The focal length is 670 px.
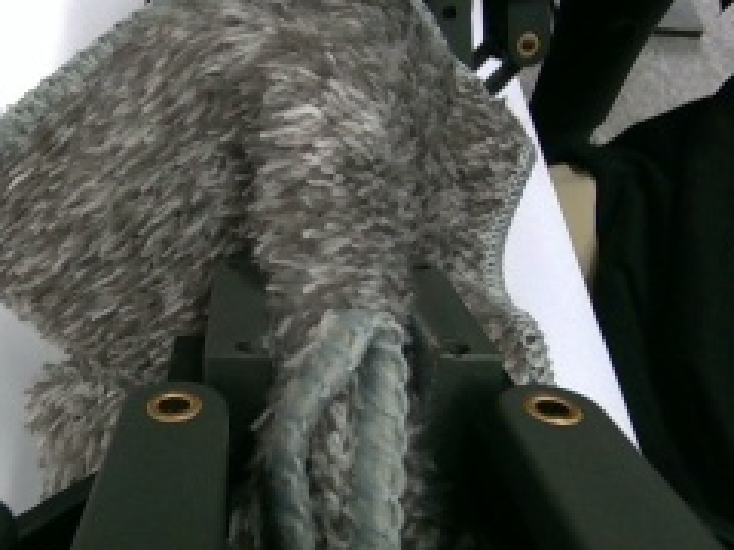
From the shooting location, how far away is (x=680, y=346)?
305 millimetres

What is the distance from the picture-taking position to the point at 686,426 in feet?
0.954

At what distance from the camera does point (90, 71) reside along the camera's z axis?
0.099 meters

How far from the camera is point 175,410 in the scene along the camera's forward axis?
0.072m

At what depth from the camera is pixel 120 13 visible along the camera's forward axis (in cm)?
24.1

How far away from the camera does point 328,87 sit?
94mm

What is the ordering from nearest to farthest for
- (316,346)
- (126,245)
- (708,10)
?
(316,346) < (126,245) < (708,10)

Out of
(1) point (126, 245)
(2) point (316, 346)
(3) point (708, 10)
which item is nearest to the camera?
(2) point (316, 346)

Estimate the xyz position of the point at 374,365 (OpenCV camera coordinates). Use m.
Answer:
(0.001, 0.011, 0.083)

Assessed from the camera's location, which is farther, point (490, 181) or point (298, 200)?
point (490, 181)

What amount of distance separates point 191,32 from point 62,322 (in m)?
0.052

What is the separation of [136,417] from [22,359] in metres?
0.133

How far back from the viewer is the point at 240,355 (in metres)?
0.078

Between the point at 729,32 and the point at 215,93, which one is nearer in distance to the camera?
the point at 215,93

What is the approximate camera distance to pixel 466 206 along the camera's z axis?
0.114m

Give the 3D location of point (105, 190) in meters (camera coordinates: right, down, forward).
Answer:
(-0.042, -0.013, 0.101)

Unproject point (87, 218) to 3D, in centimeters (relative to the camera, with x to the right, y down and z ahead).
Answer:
(-4.5, -0.9, 10.2)

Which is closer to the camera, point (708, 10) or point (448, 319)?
point (448, 319)

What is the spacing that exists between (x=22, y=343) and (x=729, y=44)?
59.32 inches

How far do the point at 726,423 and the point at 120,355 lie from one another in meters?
0.253

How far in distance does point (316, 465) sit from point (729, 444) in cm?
25.0

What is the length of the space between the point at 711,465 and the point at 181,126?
0.262m

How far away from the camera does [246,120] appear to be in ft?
0.308
